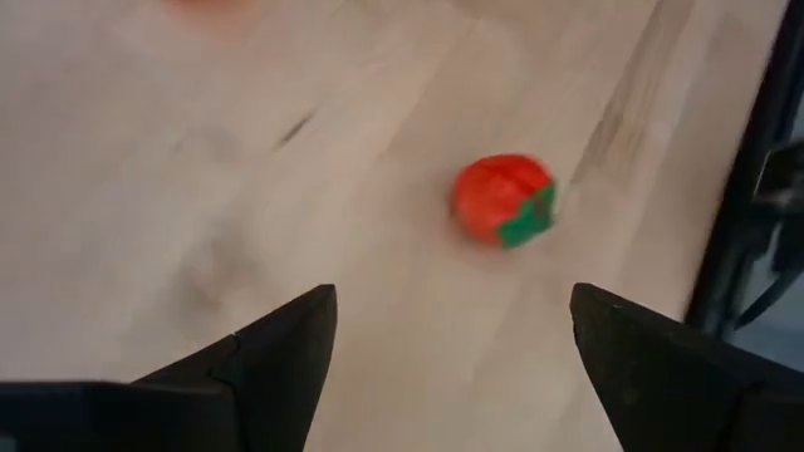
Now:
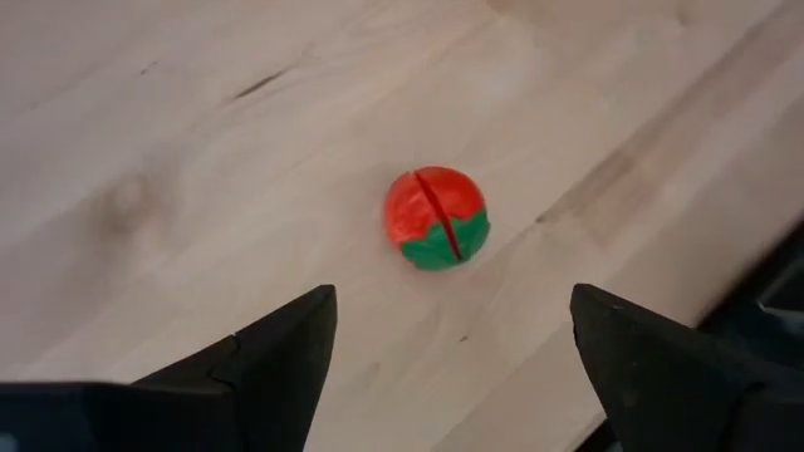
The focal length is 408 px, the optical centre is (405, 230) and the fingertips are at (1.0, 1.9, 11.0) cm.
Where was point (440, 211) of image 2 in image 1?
[524, 186]
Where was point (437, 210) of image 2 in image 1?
[520, 186]
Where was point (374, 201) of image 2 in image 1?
[437, 202]
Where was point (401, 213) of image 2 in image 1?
[485, 199]
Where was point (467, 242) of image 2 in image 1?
[550, 208]
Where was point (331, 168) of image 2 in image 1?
[389, 184]
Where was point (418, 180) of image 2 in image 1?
[486, 167]
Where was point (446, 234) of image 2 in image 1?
[534, 205]
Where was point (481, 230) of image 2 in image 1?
[556, 195]
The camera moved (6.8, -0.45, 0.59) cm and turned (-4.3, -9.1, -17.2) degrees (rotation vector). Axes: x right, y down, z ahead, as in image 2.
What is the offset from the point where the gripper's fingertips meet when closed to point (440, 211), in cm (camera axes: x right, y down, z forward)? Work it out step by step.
Match in image 1: (524, 186)
Lens distortion: small
Corrected for the turn = (524, 186) rotated by (4.3, 9.1, 17.2) degrees = (612, 201)
Disparity in x = 612 - 440 = 172 px
Pixels from centre = 612 - 405 = 207 px
Depth = (focal length · move right - pixels from centre · move ahead) / disparity = (408 · 6.8 - 207 · 0.59) / 172 = (2774.4 - 122.13) / 172 = 2652.27 / 172 = 15.4 cm
Right of the camera = (x - centre x) · depth / focal length = (440 - 405) · 15.4 / 408 = 1.3 cm
Down from the camera = (y - centre y) · depth / focal length = (211 - 230) · 15.4 / 408 = -0.7 cm
Offset = (right, down, depth) - fingertips = (1.3, -0.7, 15.4) - (1.0, 1.9, 11.0) = (0.3, -2.6, 4.4) cm
If I closed now, would that point be between the fingertips? no
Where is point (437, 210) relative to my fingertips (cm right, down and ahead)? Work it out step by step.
Match in image 1: (520, 186)
Lens distortion: small
Corrected for the turn = (520, 186) rotated by (4.3, 9.1, 17.2) degrees = (608, 200)
Disparity in x = 608 - 437 = 171 px
Pixels from centre = 608 - 405 = 203 px
Depth = (focal length · move right - pixels from centre · move ahead) / disparity = (408 · 6.8 - 203 · 0.59) / 171 = (2774.4 - 119.77) / 171 = 2654.63 / 171 = 15.5 cm
Right of the camera = (x - centre x) · depth / focal length = (437 - 405) · 15.5 / 408 = 1.2 cm
Down from the camera = (y - centre y) · depth / focal length = (210 - 230) · 15.5 / 408 = -0.8 cm
Offset = (right, down, depth) - fingertips = (1.2, -0.8, 15.5) - (1.0, 1.9, 11.0) = (0.2, -2.7, 4.5) cm
If I closed now, would that point be between the fingertips? no
